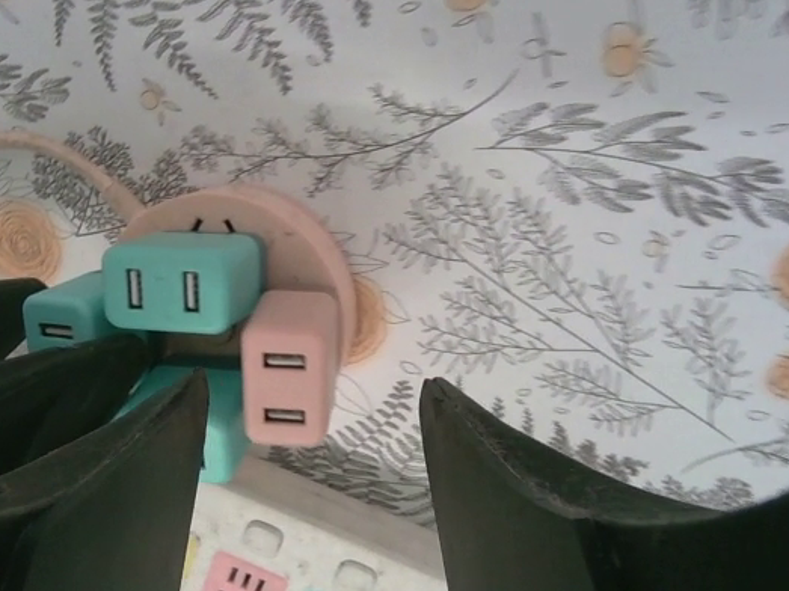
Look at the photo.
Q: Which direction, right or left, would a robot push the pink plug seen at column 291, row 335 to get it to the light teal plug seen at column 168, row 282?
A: Left
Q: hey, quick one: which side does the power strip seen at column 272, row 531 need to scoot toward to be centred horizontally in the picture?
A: Right
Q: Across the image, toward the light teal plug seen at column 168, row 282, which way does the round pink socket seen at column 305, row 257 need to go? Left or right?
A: Left
